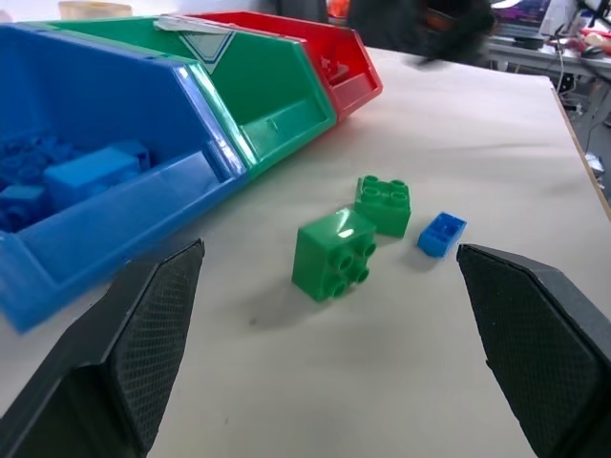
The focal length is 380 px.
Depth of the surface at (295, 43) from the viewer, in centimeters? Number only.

27.2

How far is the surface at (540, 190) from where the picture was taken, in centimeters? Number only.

28.5

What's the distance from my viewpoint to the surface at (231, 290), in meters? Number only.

0.170

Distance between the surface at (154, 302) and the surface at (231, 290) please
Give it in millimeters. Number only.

101

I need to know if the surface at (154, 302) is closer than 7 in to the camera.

Yes.

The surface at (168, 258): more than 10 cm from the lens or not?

No.

